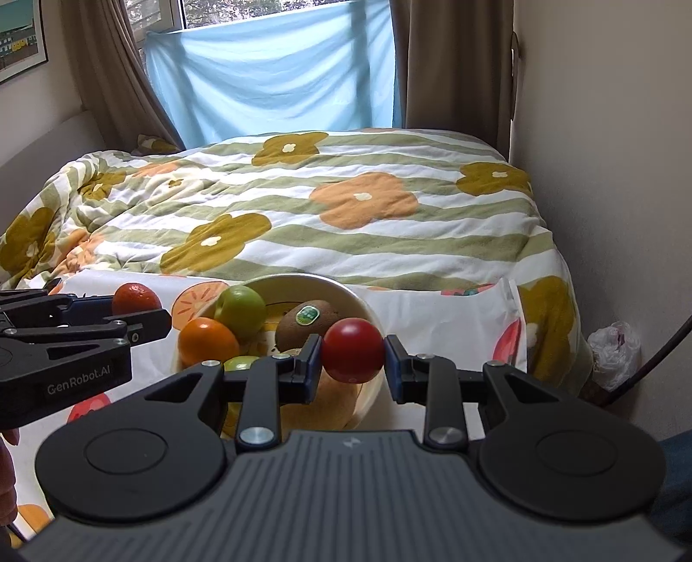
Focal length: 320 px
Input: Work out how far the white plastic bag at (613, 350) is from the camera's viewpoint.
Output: About 51.3 centimetres.
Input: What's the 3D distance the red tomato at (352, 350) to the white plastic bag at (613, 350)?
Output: About 70.9 centimetres.
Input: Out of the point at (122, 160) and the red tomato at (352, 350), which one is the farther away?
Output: The point at (122, 160).
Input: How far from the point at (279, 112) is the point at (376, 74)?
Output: About 51.1 centimetres.
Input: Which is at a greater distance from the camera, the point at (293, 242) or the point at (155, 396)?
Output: The point at (293, 242).
